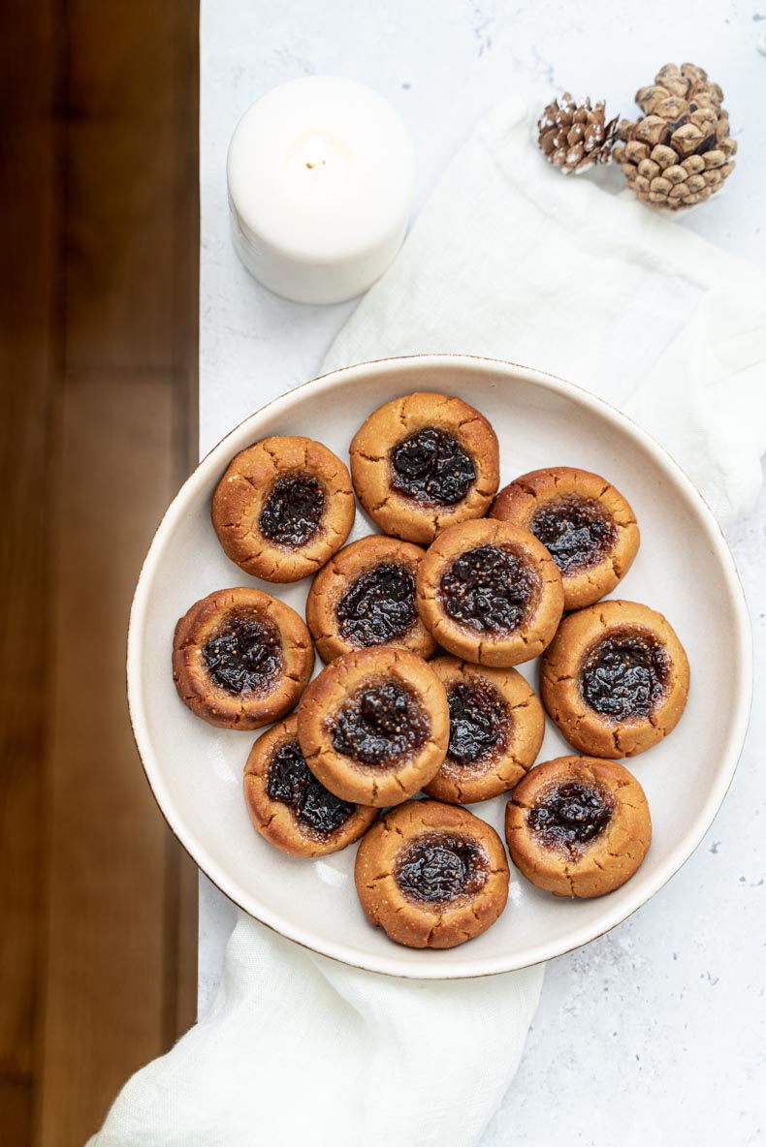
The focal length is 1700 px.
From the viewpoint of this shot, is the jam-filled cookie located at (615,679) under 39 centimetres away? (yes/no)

No.

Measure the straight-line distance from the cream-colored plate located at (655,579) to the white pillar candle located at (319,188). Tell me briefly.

About 21.1 centimetres apart.

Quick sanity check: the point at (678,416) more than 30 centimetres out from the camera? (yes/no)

Yes.

